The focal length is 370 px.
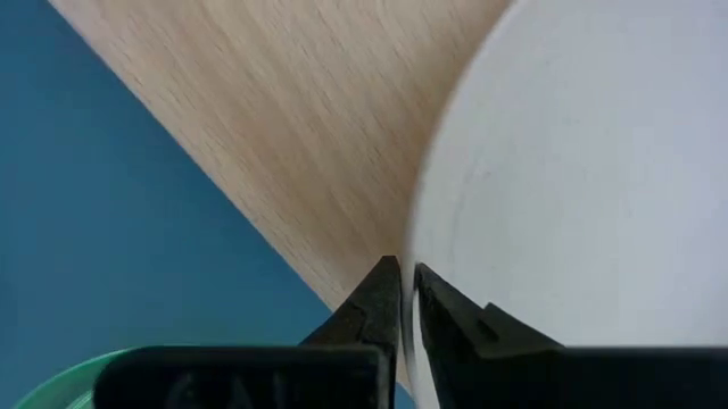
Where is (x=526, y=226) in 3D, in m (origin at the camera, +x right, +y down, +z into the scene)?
(0.057, 0.007, 0.131)

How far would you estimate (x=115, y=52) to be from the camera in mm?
98

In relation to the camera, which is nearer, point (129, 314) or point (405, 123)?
point (405, 123)

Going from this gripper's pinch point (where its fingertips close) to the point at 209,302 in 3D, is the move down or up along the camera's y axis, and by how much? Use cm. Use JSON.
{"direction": "down", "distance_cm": 2.4}

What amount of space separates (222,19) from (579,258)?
0.474 feet

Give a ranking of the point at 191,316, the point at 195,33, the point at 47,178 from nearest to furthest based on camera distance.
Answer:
the point at 195,33 < the point at 47,178 < the point at 191,316

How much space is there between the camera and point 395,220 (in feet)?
0.400

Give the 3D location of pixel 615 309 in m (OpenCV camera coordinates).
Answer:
(0.101, 0.042, 0.147)

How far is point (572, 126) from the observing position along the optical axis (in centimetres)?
12.3

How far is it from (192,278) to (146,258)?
0.066ft

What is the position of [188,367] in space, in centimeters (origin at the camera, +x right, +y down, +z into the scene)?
(-1.7, 1.6, 3.6)

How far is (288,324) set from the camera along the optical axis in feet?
0.556

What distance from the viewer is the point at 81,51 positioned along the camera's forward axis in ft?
0.431

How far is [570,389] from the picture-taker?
3.6 centimetres

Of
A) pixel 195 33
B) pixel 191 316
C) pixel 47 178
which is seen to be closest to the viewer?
pixel 195 33

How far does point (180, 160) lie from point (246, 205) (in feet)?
0.170

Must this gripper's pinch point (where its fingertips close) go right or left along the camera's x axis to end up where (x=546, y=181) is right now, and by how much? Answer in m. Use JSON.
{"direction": "right", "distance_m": 0.053}

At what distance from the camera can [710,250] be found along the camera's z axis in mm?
142

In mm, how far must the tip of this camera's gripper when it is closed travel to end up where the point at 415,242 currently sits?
15

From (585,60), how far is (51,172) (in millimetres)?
194

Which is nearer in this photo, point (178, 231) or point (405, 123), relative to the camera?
point (405, 123)

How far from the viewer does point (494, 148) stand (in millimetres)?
121

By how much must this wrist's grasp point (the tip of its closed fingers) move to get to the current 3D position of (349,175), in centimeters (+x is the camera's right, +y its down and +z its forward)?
(-1.5, -2.8, 0.7)

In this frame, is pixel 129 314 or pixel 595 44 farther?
pixel 129 314

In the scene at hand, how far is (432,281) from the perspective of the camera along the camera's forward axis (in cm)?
8.6

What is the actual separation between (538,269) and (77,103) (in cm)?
18.1

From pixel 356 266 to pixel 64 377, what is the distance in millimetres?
139
